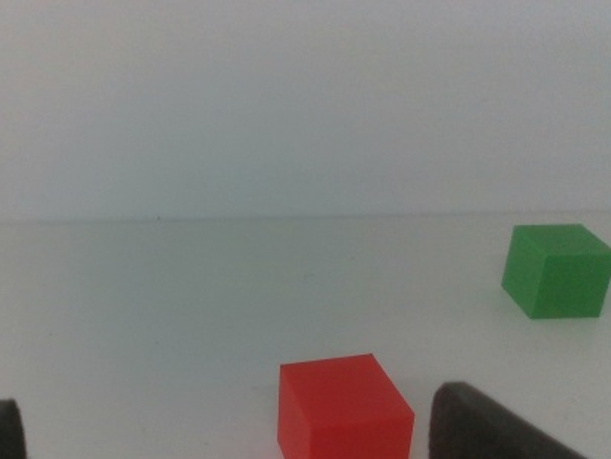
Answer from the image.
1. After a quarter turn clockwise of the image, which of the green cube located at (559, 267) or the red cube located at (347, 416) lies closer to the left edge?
the red cube
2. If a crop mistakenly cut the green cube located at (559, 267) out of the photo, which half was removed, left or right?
right
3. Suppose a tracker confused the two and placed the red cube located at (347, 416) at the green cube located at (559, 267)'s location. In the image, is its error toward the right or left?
right
